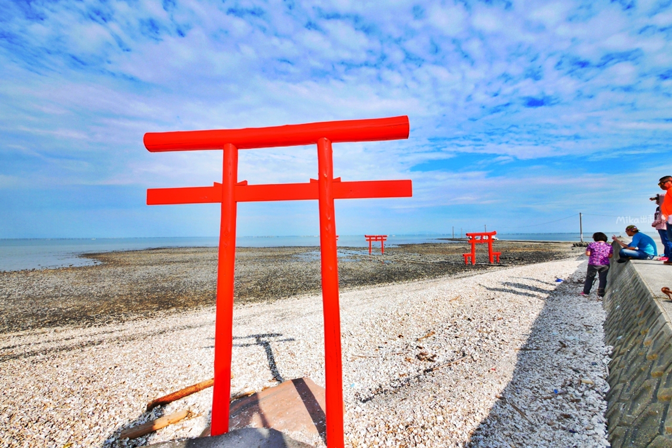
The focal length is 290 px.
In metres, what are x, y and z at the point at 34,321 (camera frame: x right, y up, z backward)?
(-8.50, -2.76, -8.20)

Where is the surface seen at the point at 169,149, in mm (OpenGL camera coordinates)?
(-1821, 820, -3186)

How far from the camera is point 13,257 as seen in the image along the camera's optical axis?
2880 centimetres

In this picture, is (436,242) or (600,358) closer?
(600,358)

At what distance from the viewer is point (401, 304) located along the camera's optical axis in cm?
745

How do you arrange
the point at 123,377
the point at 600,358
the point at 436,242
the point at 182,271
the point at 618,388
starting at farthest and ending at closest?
the point at 436,242 → the point at 182,271 → the point at 123,377 → the point at 600,358 → the point at 618,388

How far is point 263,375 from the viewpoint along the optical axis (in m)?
4.30

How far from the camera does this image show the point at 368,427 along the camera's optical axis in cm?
288

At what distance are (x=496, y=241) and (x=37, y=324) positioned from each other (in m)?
59.6

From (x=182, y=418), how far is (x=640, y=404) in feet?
13.9

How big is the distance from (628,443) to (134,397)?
5.09 meters

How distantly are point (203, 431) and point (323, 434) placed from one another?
50.8 inches

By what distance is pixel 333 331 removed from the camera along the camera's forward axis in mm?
2746

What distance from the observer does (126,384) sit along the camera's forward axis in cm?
417

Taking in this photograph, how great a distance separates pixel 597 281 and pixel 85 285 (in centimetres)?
2061

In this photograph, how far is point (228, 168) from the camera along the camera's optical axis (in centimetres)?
306

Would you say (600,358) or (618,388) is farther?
(600,358)

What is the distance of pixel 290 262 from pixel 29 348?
16.8 m

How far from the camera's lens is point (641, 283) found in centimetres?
414

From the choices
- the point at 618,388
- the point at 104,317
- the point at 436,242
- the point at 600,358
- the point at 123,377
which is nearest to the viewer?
the point at 618,388

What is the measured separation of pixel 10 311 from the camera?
9305 millimetres

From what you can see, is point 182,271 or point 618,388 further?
point 182,271

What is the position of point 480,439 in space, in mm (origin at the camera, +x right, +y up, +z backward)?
(1285, -1922, -2592)
